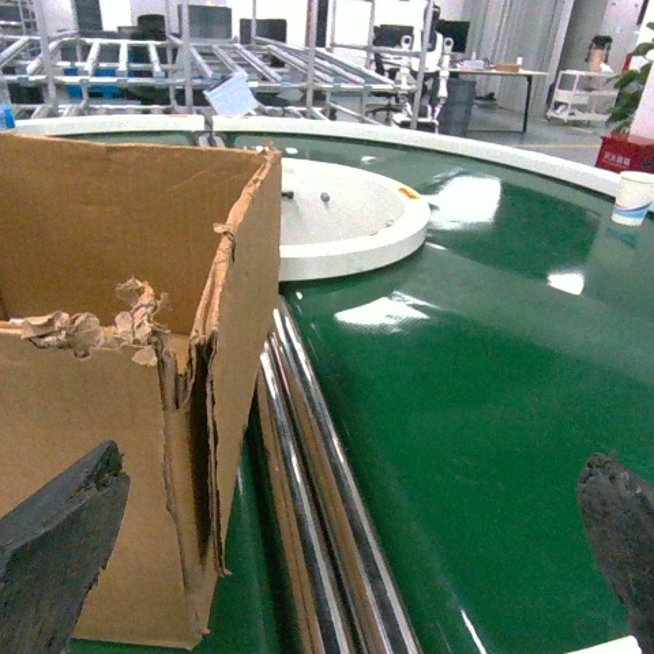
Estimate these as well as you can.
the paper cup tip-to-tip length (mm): 100
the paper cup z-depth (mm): 983
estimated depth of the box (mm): 178
